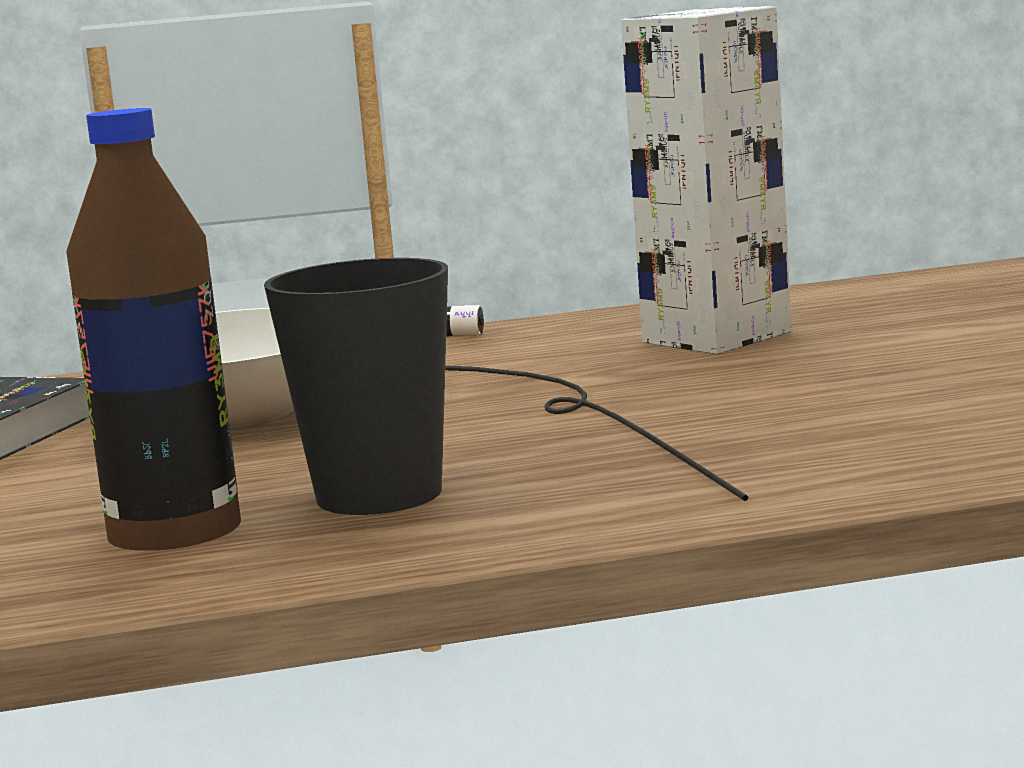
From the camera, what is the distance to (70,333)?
4.135 meters

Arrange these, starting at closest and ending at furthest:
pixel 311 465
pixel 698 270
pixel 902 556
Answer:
pixel 902 556
pixel 311 465
pixel 698 270

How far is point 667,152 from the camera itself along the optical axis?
114.7 cm

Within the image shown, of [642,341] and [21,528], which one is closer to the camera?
[21,528]

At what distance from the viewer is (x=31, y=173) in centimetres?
404.4

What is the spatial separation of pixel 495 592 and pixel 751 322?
1.419 ft

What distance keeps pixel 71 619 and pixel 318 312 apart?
0.600ft

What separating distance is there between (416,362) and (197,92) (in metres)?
1.842

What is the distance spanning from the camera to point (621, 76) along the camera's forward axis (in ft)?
13.584

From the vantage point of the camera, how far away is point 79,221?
84.1 centimetres

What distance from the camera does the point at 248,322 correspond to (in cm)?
116.4

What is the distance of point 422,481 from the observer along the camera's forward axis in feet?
2.924

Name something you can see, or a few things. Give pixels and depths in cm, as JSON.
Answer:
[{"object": "cup", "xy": [366, 378], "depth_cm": 86.1}, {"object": "bottle", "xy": [149, 348], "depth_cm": 83.6}]

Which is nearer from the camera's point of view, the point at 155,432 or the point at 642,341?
the point at 155,432

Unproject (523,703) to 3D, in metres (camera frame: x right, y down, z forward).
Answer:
(0.014, 0.397, 2.248)

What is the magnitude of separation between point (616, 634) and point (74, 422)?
4.675 ft

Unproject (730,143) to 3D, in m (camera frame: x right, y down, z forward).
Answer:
(0.137, -0.151, 1.135)

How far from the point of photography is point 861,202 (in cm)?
427.1
